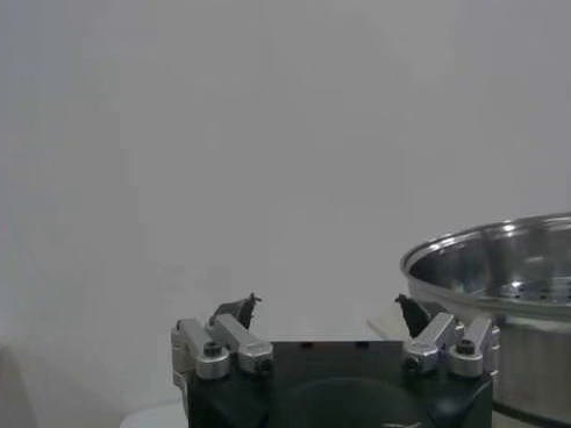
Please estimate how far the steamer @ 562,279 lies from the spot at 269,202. approx 40.9 cm
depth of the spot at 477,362 The spot at 477,362 sits about 14.3 cm away.
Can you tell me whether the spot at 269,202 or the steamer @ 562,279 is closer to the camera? Closer: the steamer @ 562,279
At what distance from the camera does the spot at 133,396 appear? Maybe 65.8 cm.
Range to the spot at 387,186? It's 62.7 cm away.
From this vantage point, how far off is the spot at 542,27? That's 58.8 cm.
